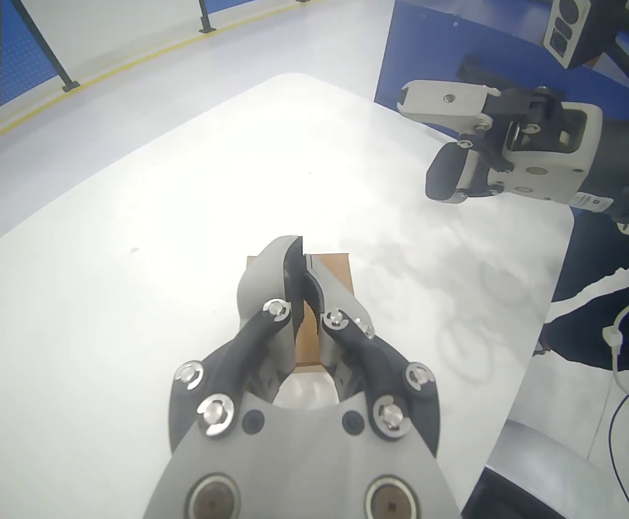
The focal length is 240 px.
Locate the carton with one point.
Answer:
[336,271]

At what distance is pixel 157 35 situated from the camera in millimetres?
2103

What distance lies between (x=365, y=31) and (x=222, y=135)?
9.839 ft

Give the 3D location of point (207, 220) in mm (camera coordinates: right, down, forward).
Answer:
(-131, -52, 310)

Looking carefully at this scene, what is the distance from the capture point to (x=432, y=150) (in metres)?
0.38

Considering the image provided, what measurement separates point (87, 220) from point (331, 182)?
34.7 cm

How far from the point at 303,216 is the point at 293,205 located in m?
0.02

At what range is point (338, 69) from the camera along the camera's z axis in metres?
1.92

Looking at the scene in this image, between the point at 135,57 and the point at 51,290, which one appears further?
the point at 135,57

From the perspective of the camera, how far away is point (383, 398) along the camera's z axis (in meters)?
0.06

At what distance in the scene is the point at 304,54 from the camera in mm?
2061

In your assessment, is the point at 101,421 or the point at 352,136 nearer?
the point at 101,421

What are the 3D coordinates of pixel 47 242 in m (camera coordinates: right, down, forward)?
(-0.350, -0.023, 0.294)

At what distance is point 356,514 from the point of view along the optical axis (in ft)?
0.14

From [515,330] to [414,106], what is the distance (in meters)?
0.25

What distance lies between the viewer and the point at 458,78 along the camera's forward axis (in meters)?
0.33

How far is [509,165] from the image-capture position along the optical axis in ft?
0.46

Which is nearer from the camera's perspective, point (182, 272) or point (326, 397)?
point (326, 397)
